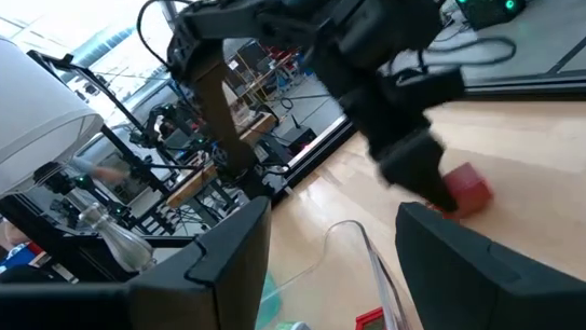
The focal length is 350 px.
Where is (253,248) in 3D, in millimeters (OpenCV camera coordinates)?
(-9, 19, 83)

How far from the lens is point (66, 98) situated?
1.883ft

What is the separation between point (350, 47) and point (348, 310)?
26.2 cm

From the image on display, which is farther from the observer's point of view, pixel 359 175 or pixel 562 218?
pixel 359 175

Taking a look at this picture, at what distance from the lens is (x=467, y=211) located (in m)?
0.352

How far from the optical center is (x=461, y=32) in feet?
11.650

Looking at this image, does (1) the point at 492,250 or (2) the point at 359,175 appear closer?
(1) the point at 492,250

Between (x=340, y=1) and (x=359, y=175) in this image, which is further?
(x=359, y=175)

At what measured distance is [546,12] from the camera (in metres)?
2.624

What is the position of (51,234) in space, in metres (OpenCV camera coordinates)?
(-0.465, 0.134, 0.691)

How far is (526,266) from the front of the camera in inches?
2.49

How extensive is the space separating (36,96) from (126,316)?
2.063ft

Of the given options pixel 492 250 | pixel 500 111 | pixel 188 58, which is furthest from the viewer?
pixel 188 58

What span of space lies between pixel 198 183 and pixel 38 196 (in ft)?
4.334

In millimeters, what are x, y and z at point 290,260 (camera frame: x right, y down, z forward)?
(-3, 143, 533)

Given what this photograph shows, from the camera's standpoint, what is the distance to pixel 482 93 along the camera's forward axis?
1.681ft

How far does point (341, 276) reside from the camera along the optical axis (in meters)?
0.417

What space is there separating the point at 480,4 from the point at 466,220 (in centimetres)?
348.2

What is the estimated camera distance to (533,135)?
0.379 m

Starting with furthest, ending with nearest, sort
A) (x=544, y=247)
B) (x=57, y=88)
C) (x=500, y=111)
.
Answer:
(x=57, y=88) > (x=500, y=111) > (x=544, y=247)

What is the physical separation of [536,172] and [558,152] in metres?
0.029

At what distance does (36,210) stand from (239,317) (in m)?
0.774

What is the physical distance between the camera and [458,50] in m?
3.302
